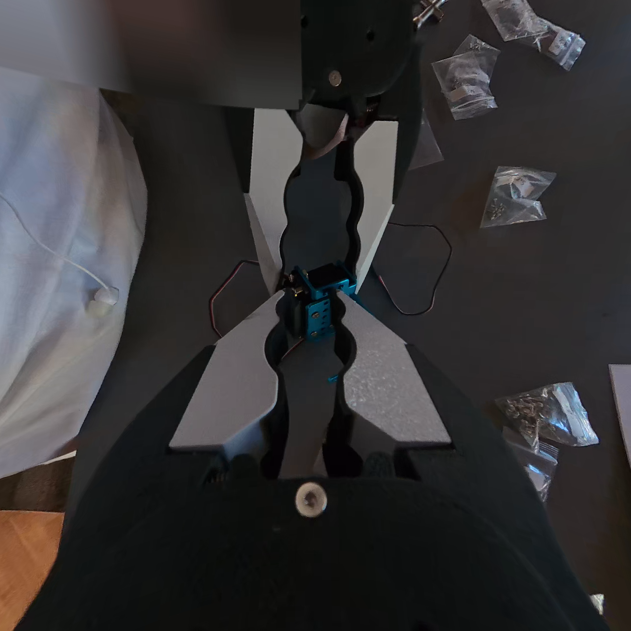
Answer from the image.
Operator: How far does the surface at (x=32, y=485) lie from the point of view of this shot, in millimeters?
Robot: 1147 mm
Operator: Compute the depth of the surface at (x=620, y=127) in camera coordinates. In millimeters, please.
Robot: 235 mm
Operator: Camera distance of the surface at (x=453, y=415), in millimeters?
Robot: 70 mm
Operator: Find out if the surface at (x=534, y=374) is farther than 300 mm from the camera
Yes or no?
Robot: no
